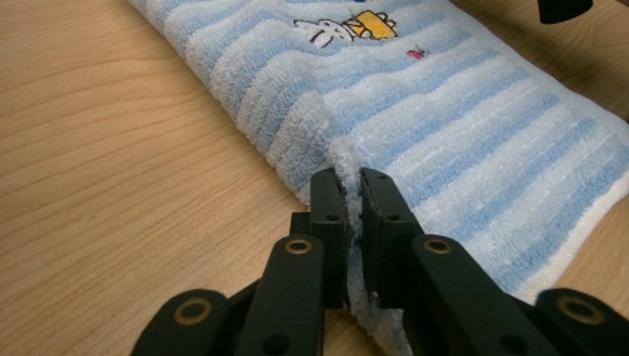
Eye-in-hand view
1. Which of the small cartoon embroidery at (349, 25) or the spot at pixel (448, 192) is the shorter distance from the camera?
Should be the spot at pixel (448, 192).
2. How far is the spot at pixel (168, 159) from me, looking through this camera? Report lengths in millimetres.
Depth: 121 millimetres.
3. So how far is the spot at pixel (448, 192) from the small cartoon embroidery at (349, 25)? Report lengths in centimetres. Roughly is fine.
I get 10 centimetres.
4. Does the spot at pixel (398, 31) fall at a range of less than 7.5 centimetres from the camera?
No.
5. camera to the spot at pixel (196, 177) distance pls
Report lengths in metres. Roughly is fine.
About 0.12 metres.
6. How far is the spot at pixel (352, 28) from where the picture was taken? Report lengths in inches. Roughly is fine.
6 inches from the camera.
